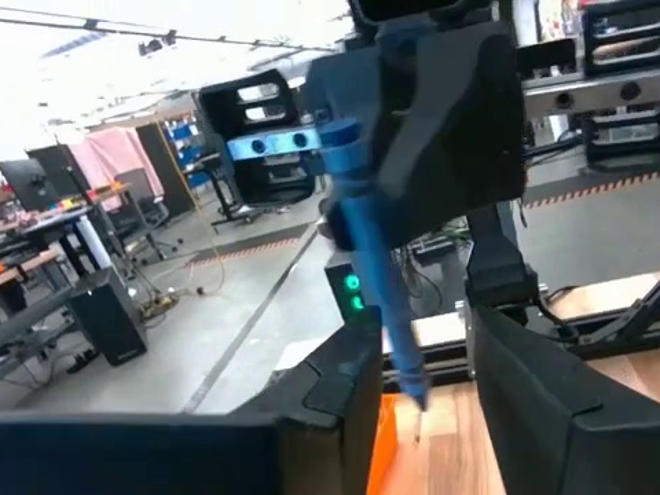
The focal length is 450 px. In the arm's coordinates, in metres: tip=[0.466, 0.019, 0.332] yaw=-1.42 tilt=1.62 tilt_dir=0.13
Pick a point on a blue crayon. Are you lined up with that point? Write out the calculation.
Blue crayon: pixel (369, 255)
Going straight down, the gripper lands at: (433, 328)
Error right in the image ≈ -0.009 m
Error up in the image ≈ -0.002 m
Image right, in the arm's axes = (cos(yaw), sin(yaw)) = (cos(-1.42), sin(-1.42)) = (0.150, -0.989)
Image up, in the arm's axes = (-sin(yaw), cos(yaw)) = (0.989, 0.150)
Move = error right × image right + error up × image up = -0.009 × (0.150, -0.989) + (-0.002) × (0.989, 0.150) = (-0.003, 0.009) m
New position = tip + move = (0.466, 0.019) + (-0.003, 0.009) = (0.463, 0.028) m
Distance to move = √((-0.003)² + 0.009²) = 0.009 m
Lined up (within 0.02 m)? 0.009 < 0.02, so yes
